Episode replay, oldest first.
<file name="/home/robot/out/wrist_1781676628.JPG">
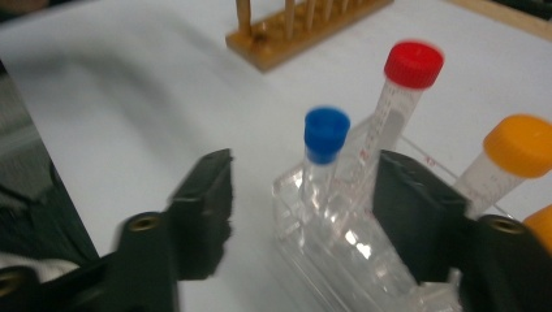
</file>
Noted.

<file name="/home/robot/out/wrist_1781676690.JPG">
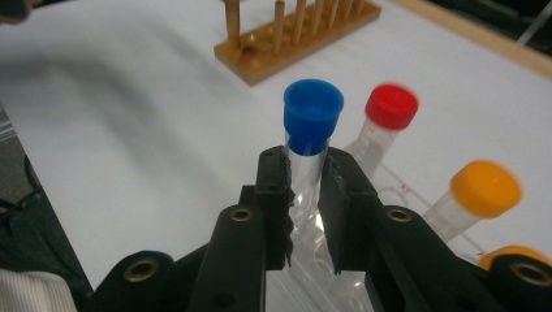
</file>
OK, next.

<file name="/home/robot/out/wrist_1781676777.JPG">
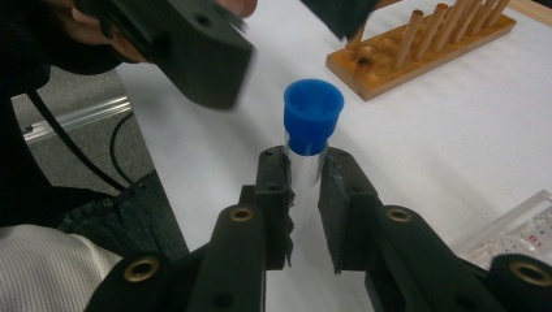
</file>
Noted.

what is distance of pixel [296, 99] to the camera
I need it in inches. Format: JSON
{"result_in": 2.6}
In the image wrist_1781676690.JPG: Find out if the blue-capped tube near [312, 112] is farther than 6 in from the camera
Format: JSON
{"result": false}
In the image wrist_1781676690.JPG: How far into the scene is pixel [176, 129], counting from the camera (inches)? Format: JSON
{"result_in": 10.5}
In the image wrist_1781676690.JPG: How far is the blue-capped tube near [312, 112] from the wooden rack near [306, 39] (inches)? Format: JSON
{"result_in": 11.7}
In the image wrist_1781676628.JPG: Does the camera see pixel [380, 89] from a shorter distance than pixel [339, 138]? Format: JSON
{"result": false}
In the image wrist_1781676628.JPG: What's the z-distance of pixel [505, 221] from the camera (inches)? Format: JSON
{"result_in": 2.5}
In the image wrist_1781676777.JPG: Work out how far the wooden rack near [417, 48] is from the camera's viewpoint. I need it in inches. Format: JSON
{"result_in": 11.3}
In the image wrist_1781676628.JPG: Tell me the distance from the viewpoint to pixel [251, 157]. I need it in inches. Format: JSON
{"result_in": 9.3}
